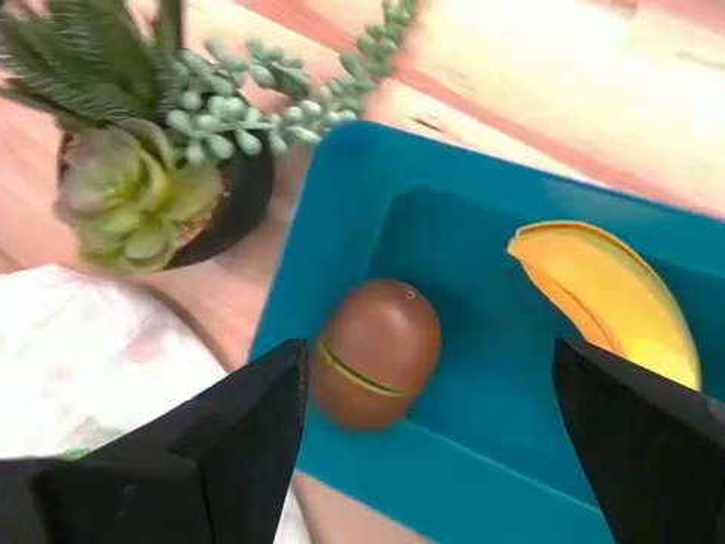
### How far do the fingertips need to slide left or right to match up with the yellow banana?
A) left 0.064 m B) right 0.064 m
B)

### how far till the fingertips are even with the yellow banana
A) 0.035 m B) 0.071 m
B)

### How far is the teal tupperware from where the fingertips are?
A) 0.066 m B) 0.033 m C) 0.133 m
C)

